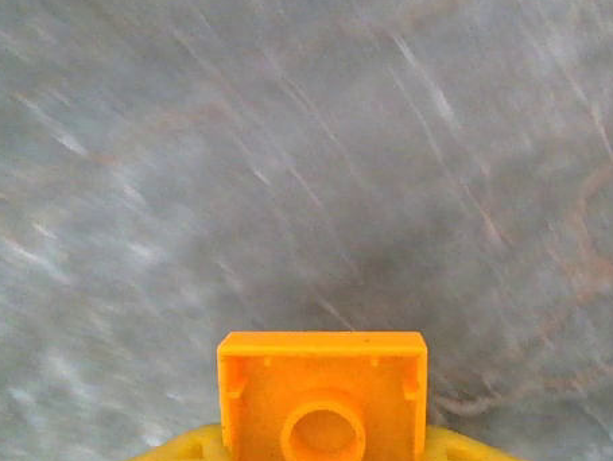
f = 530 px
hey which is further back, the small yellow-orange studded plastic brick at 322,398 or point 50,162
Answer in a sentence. Between the small yellow-orange studded plastic brick at 322,398 and point 50,162, the greater distance from the camera belongs to point 50,162.
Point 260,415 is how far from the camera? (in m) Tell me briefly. Point 260,415 lies at roughly 0.083m from the camera.
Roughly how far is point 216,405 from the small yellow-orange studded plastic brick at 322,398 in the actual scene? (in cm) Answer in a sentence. Measured point to point, point 216,405 and the small yellow-orange studded plastic brick at 322,398 are 5.4cm apart.
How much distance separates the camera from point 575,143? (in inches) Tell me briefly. In camera coordinates, point 575,143 has a depth of 4.5in.
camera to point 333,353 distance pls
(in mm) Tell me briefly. From the lens, point 333,353 is about 79mm away.
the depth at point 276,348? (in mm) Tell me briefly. The depth of point 276,348 is 80mm.
